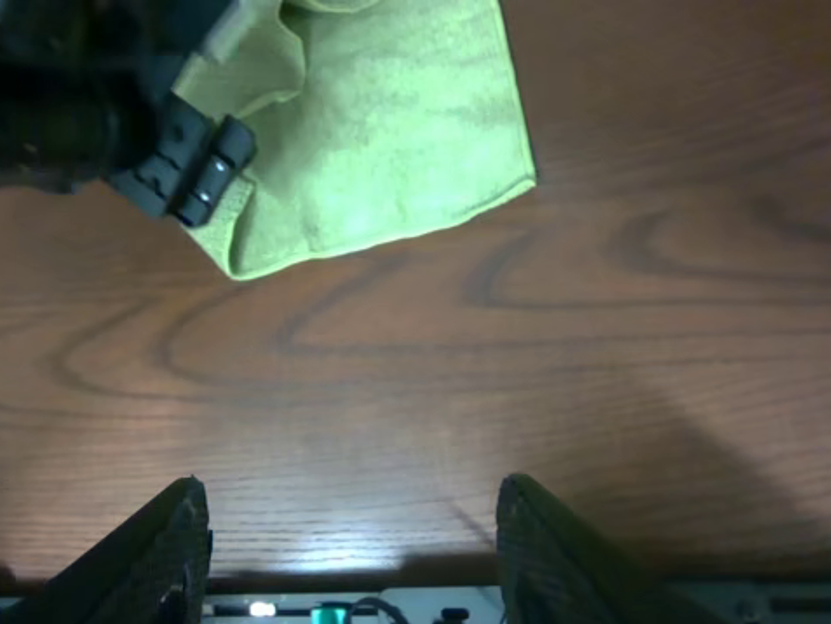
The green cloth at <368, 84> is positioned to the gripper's right.
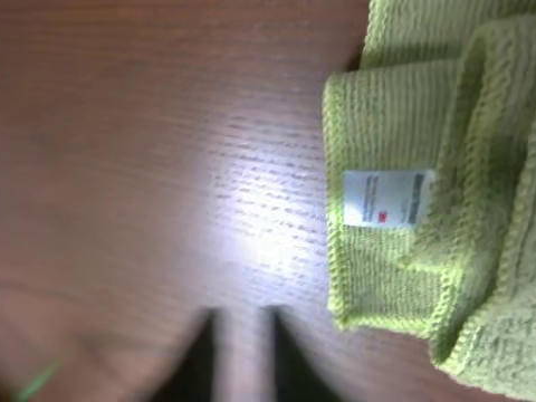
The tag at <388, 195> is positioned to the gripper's right.
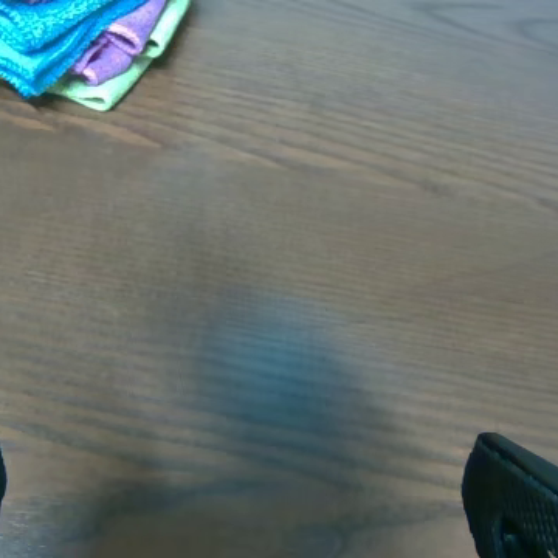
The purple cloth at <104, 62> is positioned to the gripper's left.
